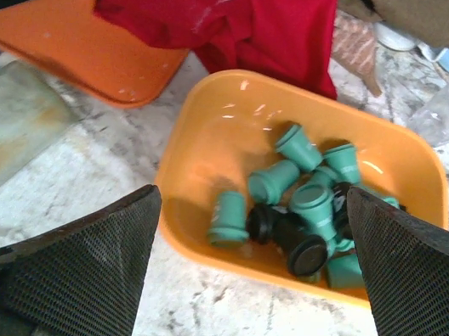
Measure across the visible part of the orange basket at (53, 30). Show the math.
Actual span ≈ 16.6 cm
Edges: (13, 6), (167, 82)
Apparent span = sqrt((167 - 13)^2 + (82 - 6)^2) = 172 px
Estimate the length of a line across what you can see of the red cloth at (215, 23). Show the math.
Actual span ≈ 22.2 cm
Edges: (114, 23), (332, 23)
Apparent span = 332 - 114 = 218 px
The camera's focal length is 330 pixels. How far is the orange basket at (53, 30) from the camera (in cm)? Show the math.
Depth = focal length * actual span / apparent span = 330 * 16.6 / 172 = 31.8 cm
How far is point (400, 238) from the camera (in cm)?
9.7
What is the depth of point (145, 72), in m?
0.33
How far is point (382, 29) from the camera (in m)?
0.42
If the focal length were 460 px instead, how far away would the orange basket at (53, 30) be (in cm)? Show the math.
Depth = focal length * actual span / apparent span = 460 * 16.6 / 172 = 44.4 cm
